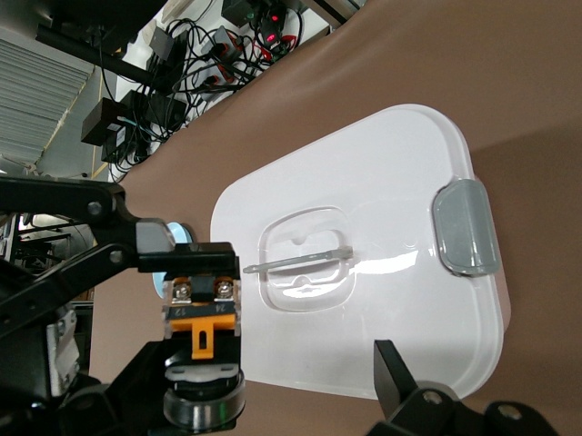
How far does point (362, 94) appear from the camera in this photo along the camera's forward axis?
51.1cm

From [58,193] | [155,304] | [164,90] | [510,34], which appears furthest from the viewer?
[164,90]

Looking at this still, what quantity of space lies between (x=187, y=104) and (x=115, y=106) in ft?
1.14

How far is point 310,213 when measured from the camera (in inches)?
13.63

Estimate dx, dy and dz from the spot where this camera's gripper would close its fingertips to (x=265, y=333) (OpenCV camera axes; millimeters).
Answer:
(-17, 59, 200)

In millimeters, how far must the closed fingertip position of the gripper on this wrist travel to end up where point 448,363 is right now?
140

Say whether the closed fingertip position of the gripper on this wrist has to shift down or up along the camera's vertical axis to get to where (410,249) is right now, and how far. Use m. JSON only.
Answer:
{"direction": "up", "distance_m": 0.037}

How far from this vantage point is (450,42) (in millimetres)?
426

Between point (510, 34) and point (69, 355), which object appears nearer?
point (69, 355)

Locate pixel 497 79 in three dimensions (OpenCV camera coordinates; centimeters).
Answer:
(22.4, -15.4, 38.2)

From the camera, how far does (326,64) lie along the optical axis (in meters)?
0.56

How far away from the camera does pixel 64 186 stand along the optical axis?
5.44 inches

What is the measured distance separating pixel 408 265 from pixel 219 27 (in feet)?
2.42

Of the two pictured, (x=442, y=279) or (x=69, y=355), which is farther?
(x=442, y=279)

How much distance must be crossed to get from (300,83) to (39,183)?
0.53m

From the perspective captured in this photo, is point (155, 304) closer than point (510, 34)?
No

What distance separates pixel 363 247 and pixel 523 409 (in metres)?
0.20

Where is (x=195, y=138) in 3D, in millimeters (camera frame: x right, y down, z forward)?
(-236, -197, 853)

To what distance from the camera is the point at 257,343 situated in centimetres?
37.0

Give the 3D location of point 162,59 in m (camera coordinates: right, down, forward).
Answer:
(-0.373, -0.457, 0.996)

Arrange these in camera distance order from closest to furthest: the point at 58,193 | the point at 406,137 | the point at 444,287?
the point at 58,193 < the point at 444,287 < the point at 406,137

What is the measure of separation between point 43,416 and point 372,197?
0.25 metres

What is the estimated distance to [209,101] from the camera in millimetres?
840

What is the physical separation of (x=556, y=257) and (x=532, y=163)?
94 mm

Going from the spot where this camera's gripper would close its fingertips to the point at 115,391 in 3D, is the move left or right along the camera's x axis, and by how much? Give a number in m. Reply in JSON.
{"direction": "left", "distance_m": 0.047}

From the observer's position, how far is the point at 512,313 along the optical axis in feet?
1.13

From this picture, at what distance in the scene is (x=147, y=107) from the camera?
1053mm
